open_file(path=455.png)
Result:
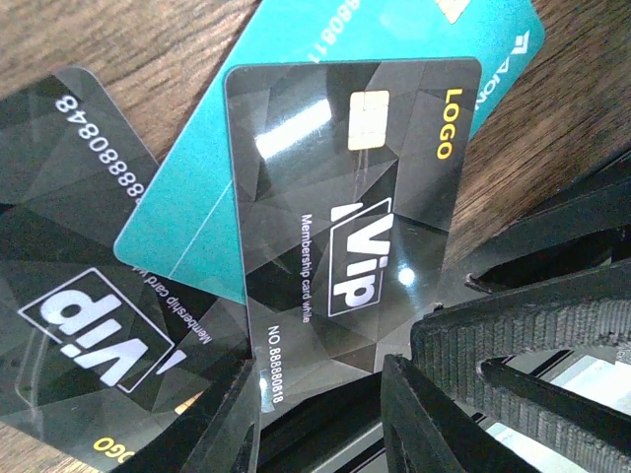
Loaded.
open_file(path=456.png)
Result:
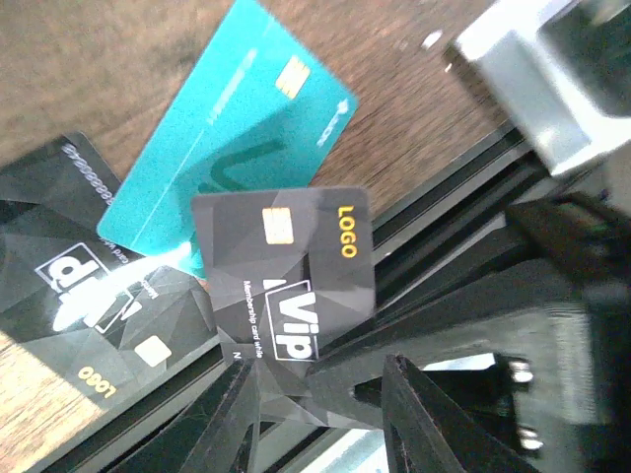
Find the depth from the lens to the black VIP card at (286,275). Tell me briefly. 116 mm.
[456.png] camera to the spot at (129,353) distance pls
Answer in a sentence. I'd say 136 mm.
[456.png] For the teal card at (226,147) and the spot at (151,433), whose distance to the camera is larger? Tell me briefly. The spot at (151,433), by depth.
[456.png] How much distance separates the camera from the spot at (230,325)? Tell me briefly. About 126 mm from the camera.
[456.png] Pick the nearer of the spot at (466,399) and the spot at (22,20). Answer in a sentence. That's the spot at (22,20).
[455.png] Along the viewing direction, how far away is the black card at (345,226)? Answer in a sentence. It's roughly 87 mm from the lens.
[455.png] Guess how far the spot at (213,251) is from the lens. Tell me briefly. Maybe 76 mm.
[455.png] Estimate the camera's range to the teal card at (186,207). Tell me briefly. Estimated at 70 mm.
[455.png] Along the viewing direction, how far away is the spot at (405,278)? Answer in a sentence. That's 102 mm.
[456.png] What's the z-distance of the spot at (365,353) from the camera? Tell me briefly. Looks like 111 mm.
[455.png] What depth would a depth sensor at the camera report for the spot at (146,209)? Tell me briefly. Around 67 mm.
